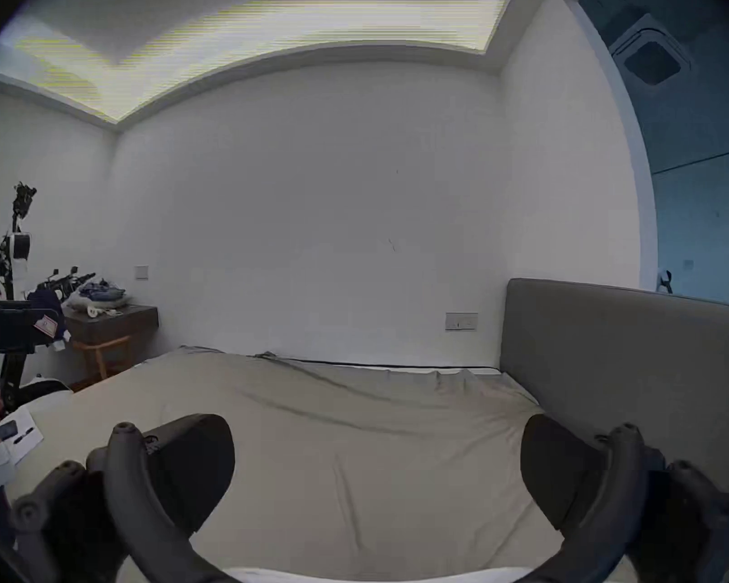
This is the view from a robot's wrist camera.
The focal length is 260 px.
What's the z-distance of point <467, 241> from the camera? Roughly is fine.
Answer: About 1.3 m
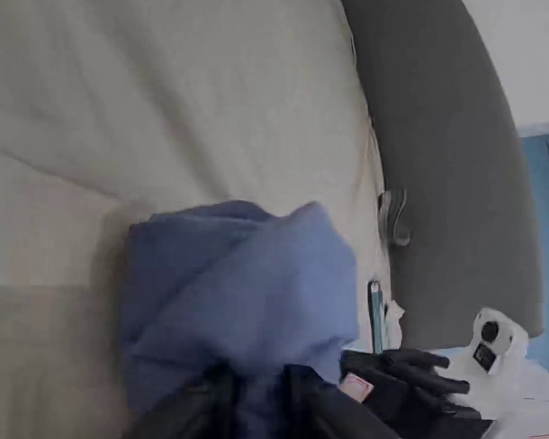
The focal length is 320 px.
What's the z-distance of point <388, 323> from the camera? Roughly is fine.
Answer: About 0.8 m
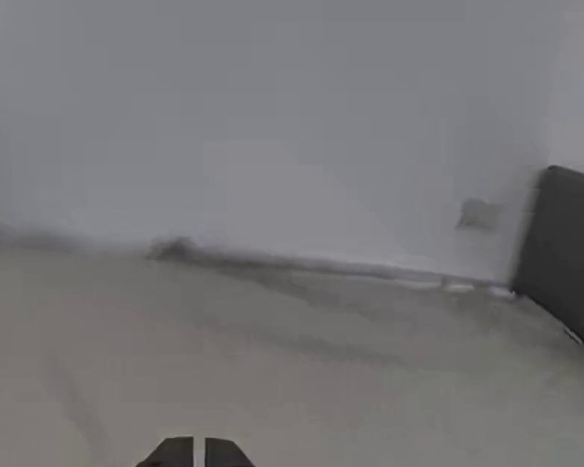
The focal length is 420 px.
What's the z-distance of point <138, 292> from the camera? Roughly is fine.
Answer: About 1.1 m
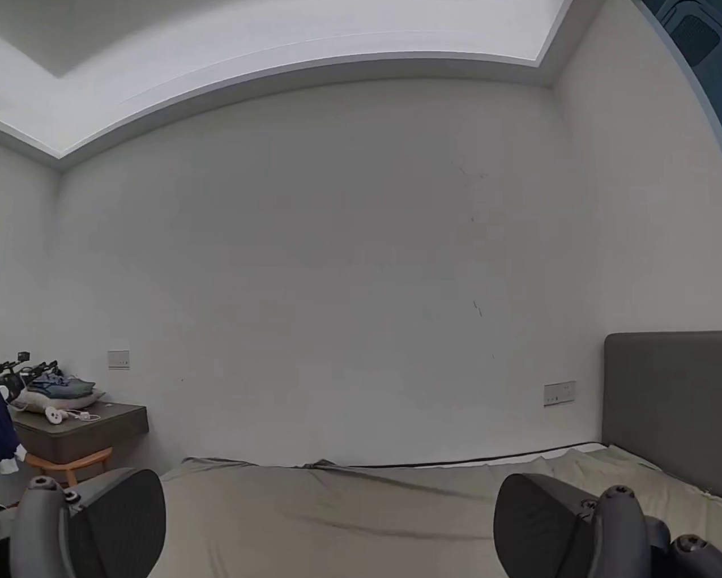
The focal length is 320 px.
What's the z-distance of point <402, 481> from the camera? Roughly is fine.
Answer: About 1.1 m
